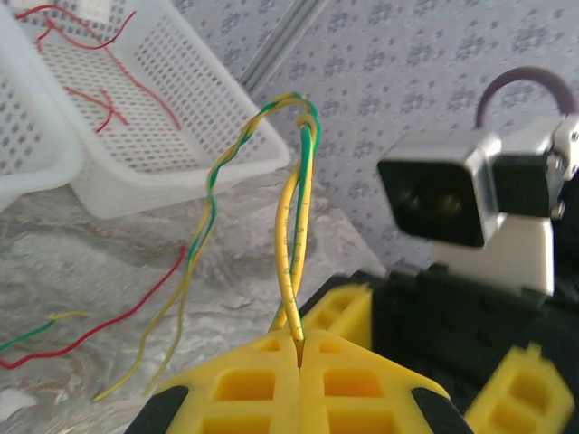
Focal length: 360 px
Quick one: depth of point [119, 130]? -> 42.8cm
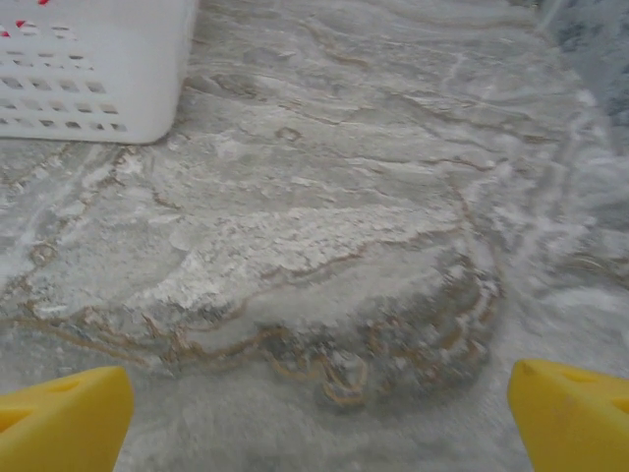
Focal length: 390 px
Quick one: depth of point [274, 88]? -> 24.6cm
